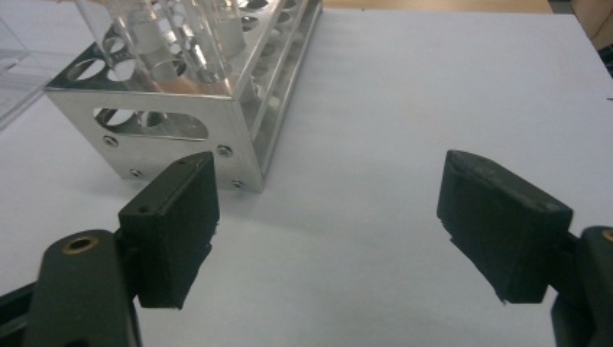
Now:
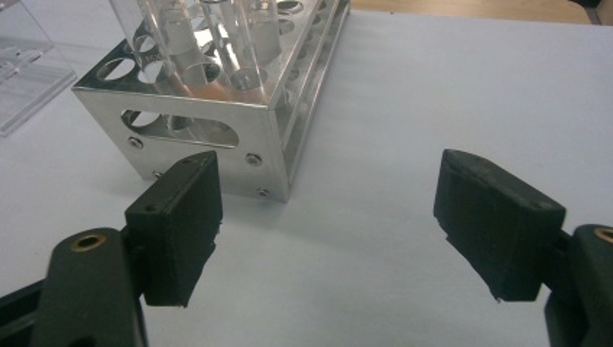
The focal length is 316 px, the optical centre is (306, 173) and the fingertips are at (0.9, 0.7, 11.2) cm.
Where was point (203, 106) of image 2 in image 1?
[171, 100]
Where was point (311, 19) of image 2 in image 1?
[276, 16]
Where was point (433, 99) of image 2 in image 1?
[403, 90]
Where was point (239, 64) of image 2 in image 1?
[205, 60]
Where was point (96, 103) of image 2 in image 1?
[68, 103]
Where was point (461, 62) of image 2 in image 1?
[431, 54]
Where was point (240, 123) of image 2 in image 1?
[208, 115]
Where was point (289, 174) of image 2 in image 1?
[262, 165]
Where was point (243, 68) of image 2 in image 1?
[209, 63]
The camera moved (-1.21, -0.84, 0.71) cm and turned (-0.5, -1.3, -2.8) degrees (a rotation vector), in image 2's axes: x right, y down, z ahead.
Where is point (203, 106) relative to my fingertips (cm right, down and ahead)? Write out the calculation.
Match in image 1: (171, 100)
Lens distortion: small
Without the rotation = (171, 100) rotated by (0.5, 1.3, 2.8) degrees = (183, 91)
Parallax in x = 183 − 203 = -20 px
Pixels from centre = 183 − 306 = -123 px
Depth = (focal length × move right − pixels from centre × move ahead) ÷ parallax = (316 × (-1.21) − (-123) × 0.71) ÷ (-20) = (-382.36 − (-87.33)) ÷ (-20) = -295.03 ÷ (-20) = 14.8 cm
Right of the camera = (x − centre x) × depth ÷ focal length = (203 − 306) × 14.8 ÷ 316 = -4.8 cm
Down from the camera = (y − centre y) × depth ÷ focal length = (106 − 173) × 14.8 ÷ 316 = -3.1 cm
Offset = (right, down, depth) − fingertips = (-4.8, -3.1, 14.8) − (0.9, 0.7, 11.2) = (-5.7, -3.8, 3.6) cm
Between the fingers? no
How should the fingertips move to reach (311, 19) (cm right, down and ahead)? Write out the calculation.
Match in image 1: (276, 16)
Lens distortion: small
Without the rotation = (276, 16) rotated by (0.5, 1.3, 2.8) degrees = (291, 12)
Parallax in x = 291 − 311 = -20 px
Pixels from centre = 291 − 306 = -15 px
Depth = (focal length × move right − pixels from centre × move ahead) ÷ parallax = (316 × (-1.21) − (-15) × 0.71) ÷ (-20) = (-382.36 − (-10.65)) ÷ (-20) = -371.71 ÷ (-20) = 18.6 cm
Right of the camera = (x − centre x) × depth ÷ focal length = (311 − 306) × 18.6 ÷ 316 = 0.3 cm
Down from the camera = (y − centre y) × depth ÷ focal length = (19 − 173) × 18.6 ÷ 316 = -9.1 cm
Offset = (right, down, depth) − fingertips = (0.3, -9.1, 18.6) − (0.9, 0.7, 11.2) = (-0.6, -9.8, 7.4) cm
Between the fingers? no
